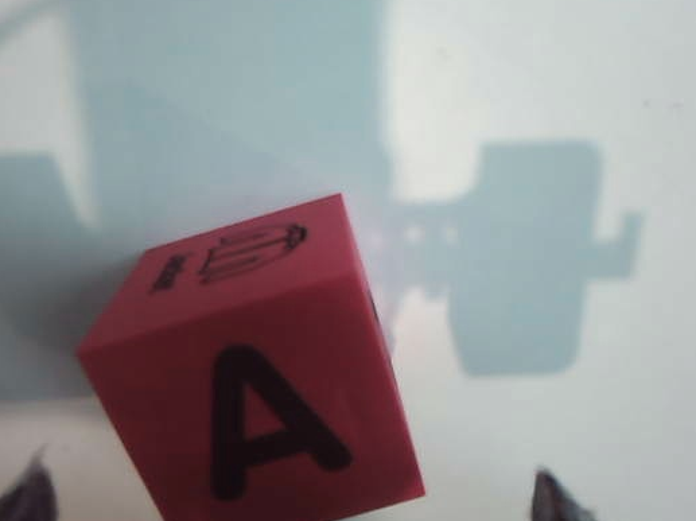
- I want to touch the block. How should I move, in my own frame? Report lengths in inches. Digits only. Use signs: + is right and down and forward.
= [-0.4, -0.5, 0.6]
